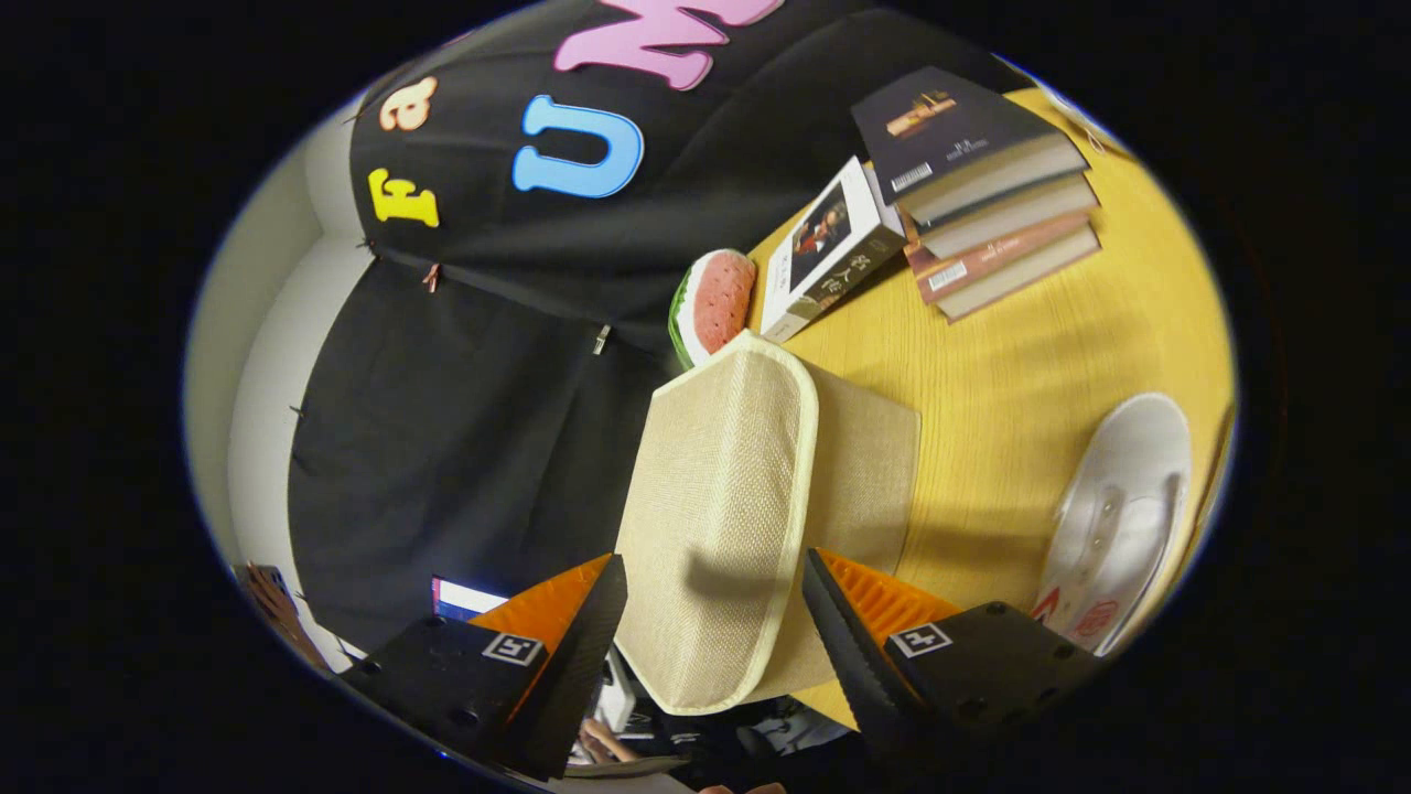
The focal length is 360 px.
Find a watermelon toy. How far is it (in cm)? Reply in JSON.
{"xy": [714, 303], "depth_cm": 58.1}
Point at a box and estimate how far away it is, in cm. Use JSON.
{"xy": [761, 485], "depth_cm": 17.7}
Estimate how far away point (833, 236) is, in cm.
32.8
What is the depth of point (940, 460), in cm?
24.0
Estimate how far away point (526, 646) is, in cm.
6.2
